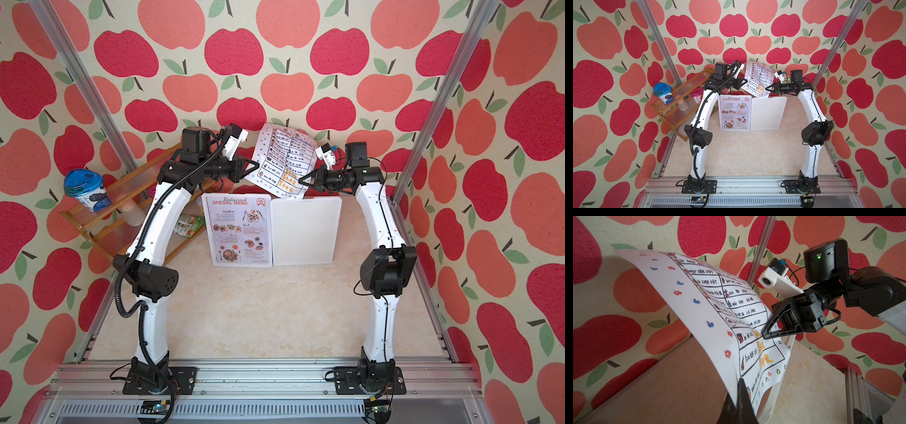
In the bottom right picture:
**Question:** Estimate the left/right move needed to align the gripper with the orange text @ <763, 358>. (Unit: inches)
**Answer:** 1.8 to the right

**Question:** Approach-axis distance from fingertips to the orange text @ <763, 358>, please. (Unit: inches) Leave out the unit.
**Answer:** 3.3

